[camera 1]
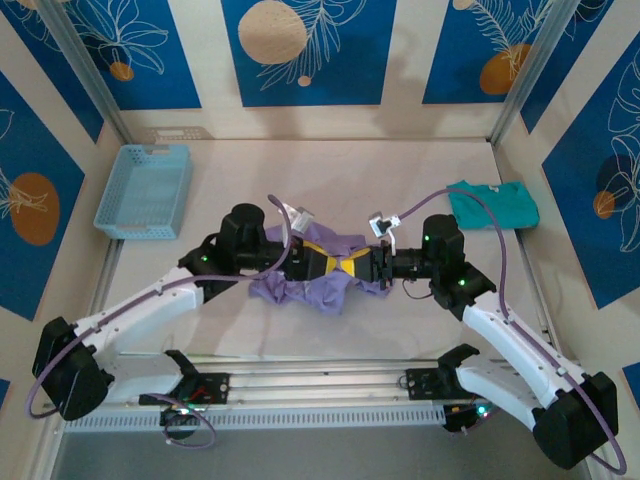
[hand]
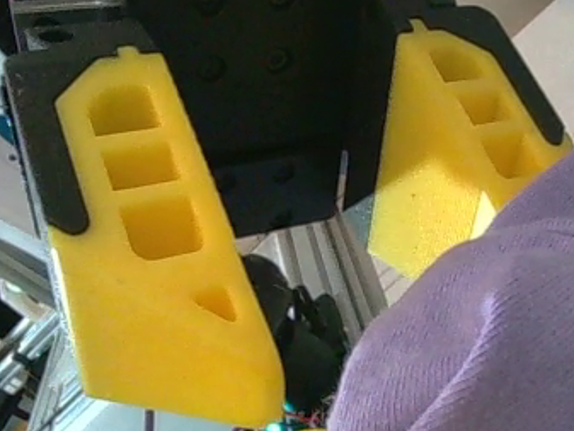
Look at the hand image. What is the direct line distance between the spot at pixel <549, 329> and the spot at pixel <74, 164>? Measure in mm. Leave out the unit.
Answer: 72
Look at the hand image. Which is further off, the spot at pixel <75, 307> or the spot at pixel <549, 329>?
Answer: spot at pixel <75, 307>
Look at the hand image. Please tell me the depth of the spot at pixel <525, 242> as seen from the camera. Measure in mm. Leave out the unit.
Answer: 81
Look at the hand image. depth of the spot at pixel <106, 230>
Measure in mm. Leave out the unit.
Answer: 98
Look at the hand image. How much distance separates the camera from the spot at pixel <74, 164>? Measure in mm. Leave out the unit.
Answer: 104
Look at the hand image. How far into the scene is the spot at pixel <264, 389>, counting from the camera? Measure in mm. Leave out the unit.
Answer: 91
